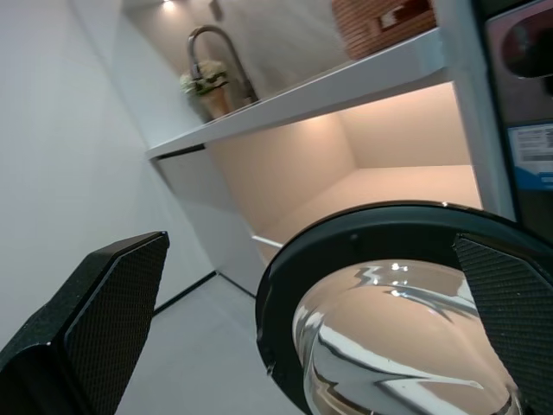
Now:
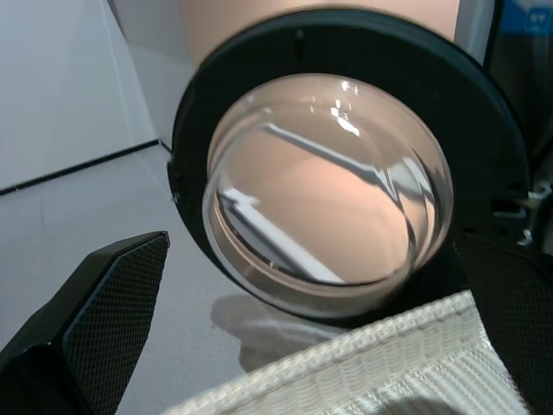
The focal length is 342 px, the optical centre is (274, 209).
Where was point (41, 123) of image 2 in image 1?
hidden
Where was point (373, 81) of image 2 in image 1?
[426, 260]
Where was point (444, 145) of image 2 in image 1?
hidden
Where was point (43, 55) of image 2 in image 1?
[113, 228]
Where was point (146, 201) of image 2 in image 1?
[219, 338]
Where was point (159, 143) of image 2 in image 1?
[217, 273]
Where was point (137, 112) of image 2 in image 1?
[194, 252]
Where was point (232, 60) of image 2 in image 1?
[300, 260]
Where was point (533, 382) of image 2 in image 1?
on the gripper
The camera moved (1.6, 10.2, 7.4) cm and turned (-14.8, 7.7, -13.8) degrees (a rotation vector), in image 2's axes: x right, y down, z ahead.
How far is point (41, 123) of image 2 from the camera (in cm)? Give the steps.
Same point in image 1: hidden, so can't triangulate
Estimated depth ≈ 140.8 cm
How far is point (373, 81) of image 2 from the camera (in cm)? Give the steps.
Same point in image 1: (426, 260)
Lens distortion: small
With the camera's turn undone = (426, 260) rotated by (14.8, -7.7, 13.8) degrees = (367, 199)
Parallax in y = 199 - 81 = 118 px
Pixels from centre = 199 - 209 = -10 px
Depth = (focal length · move down - pixels from centre · move ahead) / parallax = (342 · 10.2 - (-10) · 7.4) / 118 = (3488.4 - (-74)) / 118 = 3562.4 / 118 = 30.2 cm
